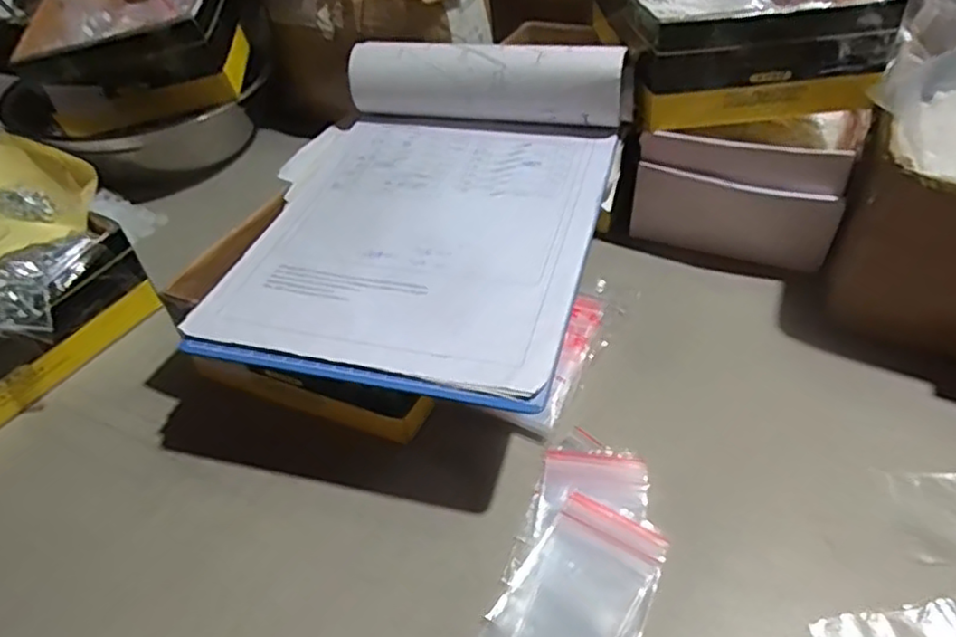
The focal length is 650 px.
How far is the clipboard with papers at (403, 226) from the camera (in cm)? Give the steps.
Endpoints: (178, 322), (568, 322)
True size ~ 25.1 cm
Size in pixels = 568 - 178 = 390 px
Depth = focal length * true size / size in pixels = 650 * 25.1 / 390 = 41.8 cm
